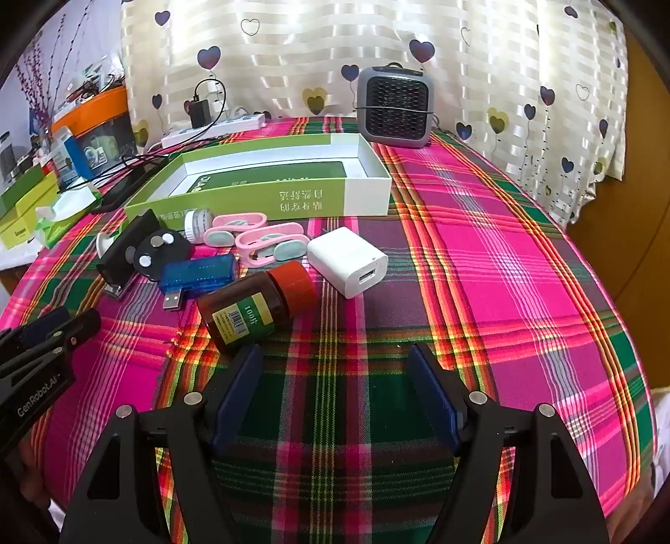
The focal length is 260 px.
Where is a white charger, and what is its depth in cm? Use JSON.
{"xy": [352, 265], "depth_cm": 13.9}
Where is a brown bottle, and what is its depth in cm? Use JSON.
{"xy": [245, 310], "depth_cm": 10.9}
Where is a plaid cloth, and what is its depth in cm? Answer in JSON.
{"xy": [336, 456], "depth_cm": 8.8}
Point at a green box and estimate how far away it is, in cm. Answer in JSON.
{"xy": [343, 161], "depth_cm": 29.4}
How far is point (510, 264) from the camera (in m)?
0.170
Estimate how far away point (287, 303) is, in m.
0.119
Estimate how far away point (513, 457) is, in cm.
7.8
